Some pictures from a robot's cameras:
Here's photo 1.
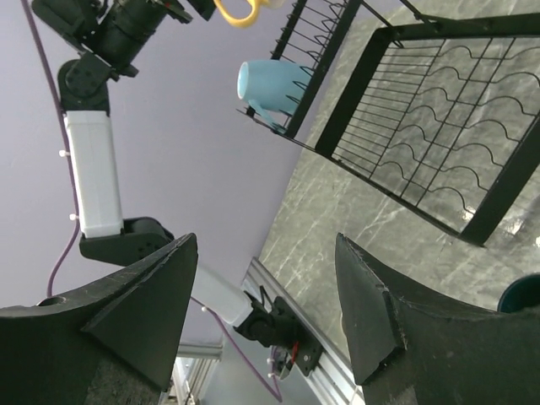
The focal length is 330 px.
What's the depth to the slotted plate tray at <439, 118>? 53.8 centimetres.
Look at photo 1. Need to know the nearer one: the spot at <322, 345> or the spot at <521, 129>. The spot at <521, 129>.
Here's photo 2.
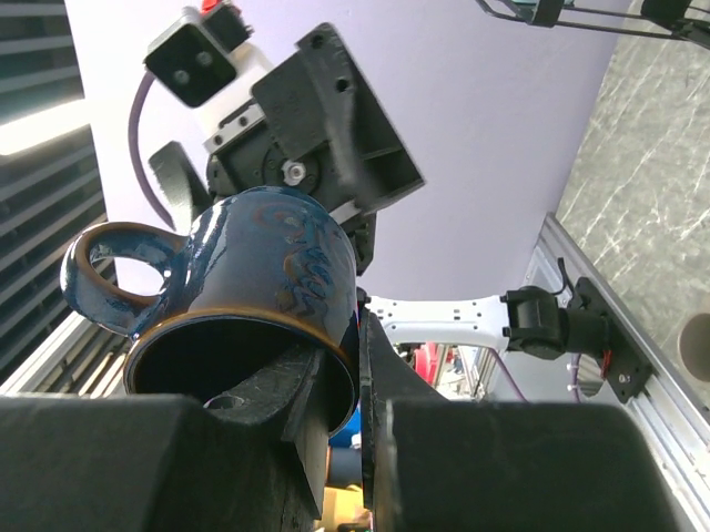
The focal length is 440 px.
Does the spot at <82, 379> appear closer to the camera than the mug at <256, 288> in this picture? No.
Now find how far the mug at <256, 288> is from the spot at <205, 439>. 8.0 centimetres.
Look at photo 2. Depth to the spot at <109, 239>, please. 12.1 centimetres.
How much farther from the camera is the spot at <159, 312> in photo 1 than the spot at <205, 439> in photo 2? 6.8 centimetres.
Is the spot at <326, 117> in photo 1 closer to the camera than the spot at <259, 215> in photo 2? No.
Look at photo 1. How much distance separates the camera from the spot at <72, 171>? 47.2 centimetres.
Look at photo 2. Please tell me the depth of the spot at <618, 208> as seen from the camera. 60.9 centimetres.
